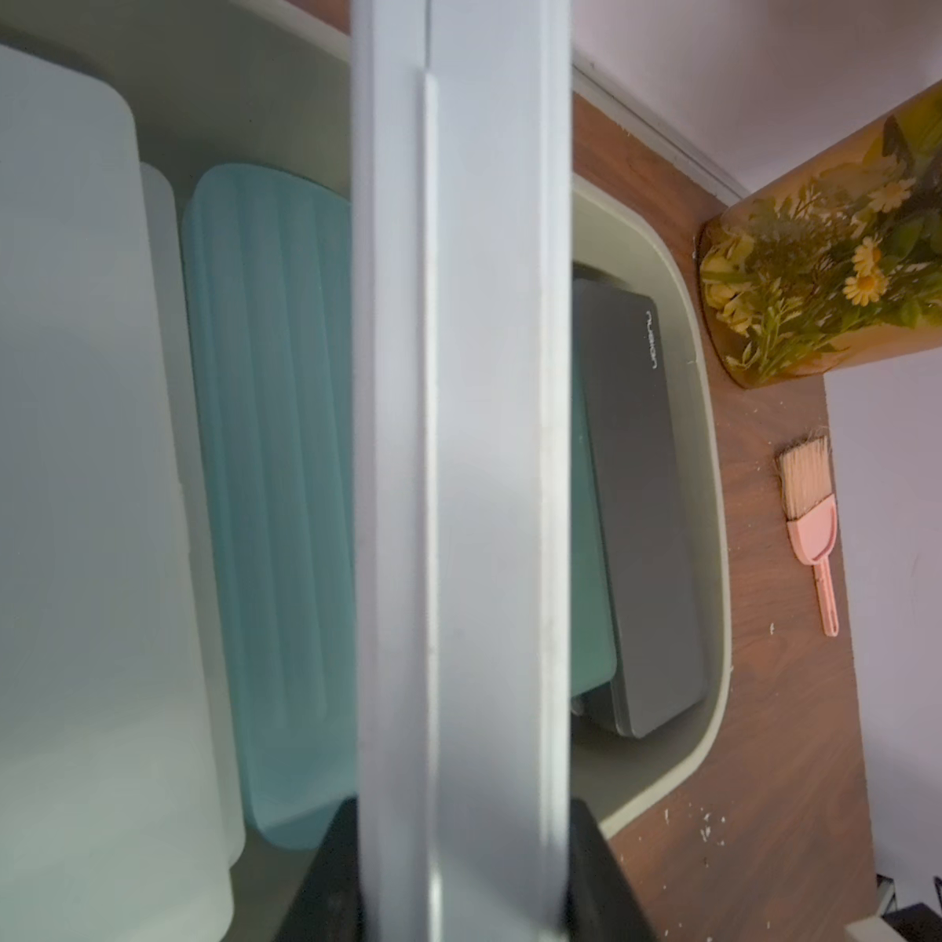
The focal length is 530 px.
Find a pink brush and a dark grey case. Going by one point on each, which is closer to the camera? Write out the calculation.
Pink brush: at (808, 498), depth ≈ 54.3 cm
Dark grey case: at (657, 684), depth ≈ 25.8 cm
Comparison: 25.8 < 54.3
Closer: dark grey case
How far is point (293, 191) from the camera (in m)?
0.203
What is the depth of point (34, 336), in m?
0.134
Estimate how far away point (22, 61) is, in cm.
13.8
